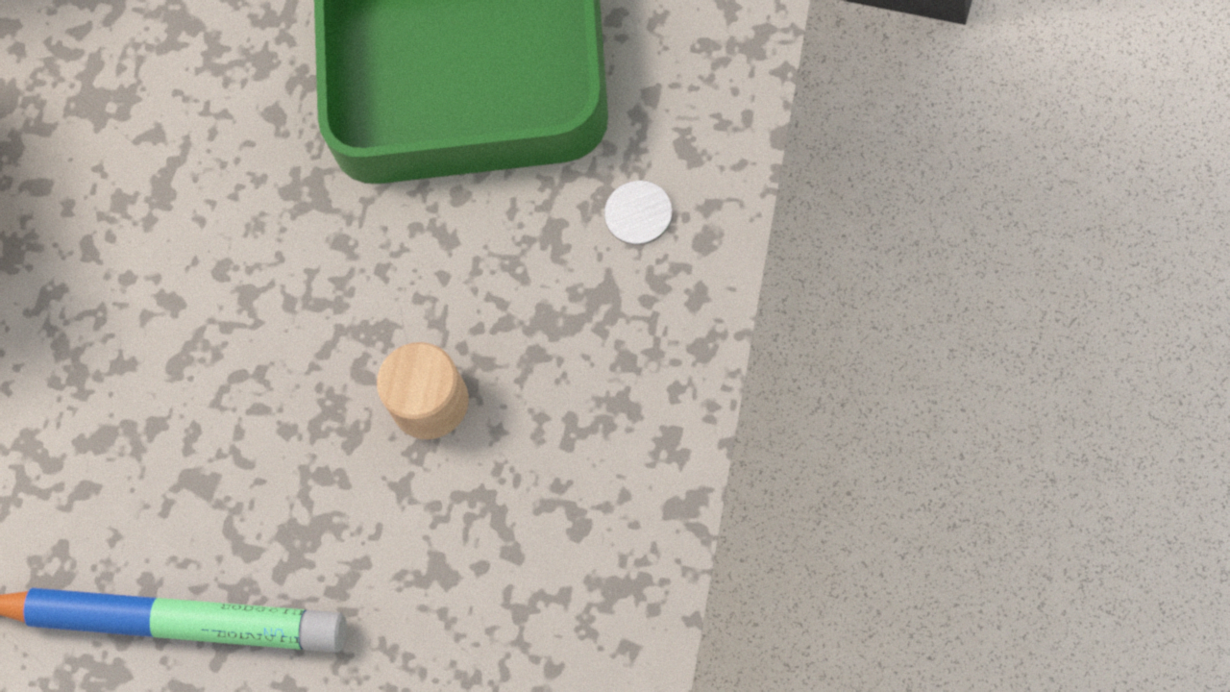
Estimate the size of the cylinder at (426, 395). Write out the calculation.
Actual span ≈ 3.4 cm
Edge pixels: (397, 349), (449, 431)
Span in pixels = √((449 − 397)² + (431 − 349)²) = 97 px
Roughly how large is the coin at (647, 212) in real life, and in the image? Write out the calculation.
Actual span ≈ 2.4 cm
Edge pixels: (604, 212), (672, 212)
Span in pixels = 672 − 604 = 68 px
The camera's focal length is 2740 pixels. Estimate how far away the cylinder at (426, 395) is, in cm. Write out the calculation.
Depth = focal length × actual span ÷ span in pixels = 2740 × 3.4 ÷ 97 = 96.0 cm
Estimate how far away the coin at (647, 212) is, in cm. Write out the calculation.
Depth = focal length × actual span ÷ span in pixels = 2740 × 2.4 ÷ 68 = 96.7 cm
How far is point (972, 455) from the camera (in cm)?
172.0
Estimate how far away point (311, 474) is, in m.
0.96
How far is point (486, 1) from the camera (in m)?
1.01
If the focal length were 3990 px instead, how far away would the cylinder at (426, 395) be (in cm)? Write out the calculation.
Depth = focal length × actual span ÷ span in pixels = 3990 × 3.4 ÷ 97 = 139.9 cm
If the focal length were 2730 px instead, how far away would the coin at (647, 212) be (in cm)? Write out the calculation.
Depth = focal length × actual span ÷ span in pixels = 2730 × 2.4 ÷ 68 = 96.4 cm
